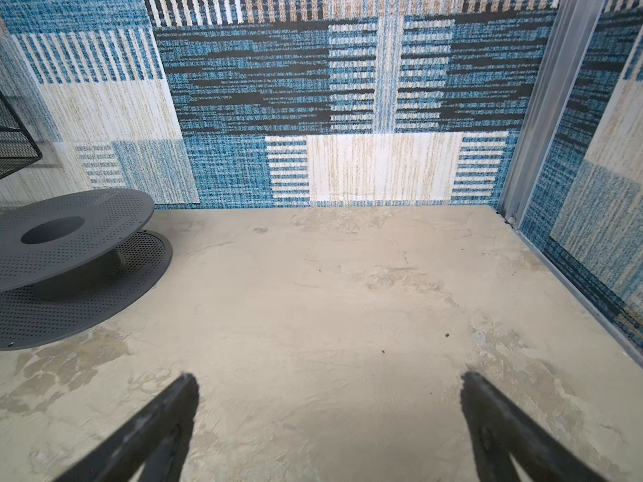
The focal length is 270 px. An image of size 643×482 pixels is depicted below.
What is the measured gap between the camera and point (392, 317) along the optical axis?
0.891ft

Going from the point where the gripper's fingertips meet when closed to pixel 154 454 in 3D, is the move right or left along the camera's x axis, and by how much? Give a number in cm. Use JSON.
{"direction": "left", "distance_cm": 4.9}

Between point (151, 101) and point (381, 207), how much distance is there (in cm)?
40.8

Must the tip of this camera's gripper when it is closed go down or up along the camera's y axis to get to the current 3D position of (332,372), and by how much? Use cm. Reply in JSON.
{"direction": "down", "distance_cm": 5.4}

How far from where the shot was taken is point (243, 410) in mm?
210

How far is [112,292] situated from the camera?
31.8 centimetres

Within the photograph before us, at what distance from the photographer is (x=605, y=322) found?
25.6 centimetres

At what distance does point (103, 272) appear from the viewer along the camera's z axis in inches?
13.01

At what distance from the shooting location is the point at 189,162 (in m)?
0.487

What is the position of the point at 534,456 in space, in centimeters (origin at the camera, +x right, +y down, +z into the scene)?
(5.0, 4.7, 6.2)

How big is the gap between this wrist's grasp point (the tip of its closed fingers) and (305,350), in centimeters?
15.9

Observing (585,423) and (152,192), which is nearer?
(585,423)

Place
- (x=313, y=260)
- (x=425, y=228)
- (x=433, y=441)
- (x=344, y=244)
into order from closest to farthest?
(x=433, y=441) → (x=313, y=260) → (x=344, y=244) → (x=425, y=228)

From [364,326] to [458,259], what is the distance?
0.533 ft

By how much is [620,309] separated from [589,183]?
0.143 metres

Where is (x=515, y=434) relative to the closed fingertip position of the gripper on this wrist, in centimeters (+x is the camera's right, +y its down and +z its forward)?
(4.8, -0.3, -2.6)

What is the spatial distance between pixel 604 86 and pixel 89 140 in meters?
0.755

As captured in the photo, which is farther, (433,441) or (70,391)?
(70,391)

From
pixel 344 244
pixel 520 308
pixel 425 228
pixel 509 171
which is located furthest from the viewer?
pixel 509 171

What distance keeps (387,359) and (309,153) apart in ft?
1.110

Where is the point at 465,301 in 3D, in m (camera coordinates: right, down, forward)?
(0.154, 0.060, 0.284)

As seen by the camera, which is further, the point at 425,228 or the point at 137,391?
the point at 425,228

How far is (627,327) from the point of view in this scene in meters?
0.285

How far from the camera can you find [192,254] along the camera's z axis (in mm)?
371

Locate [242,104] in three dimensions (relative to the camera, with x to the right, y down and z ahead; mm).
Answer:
(-125, -204, 435)

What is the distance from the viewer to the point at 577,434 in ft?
0.604

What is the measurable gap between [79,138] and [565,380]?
72.3cm
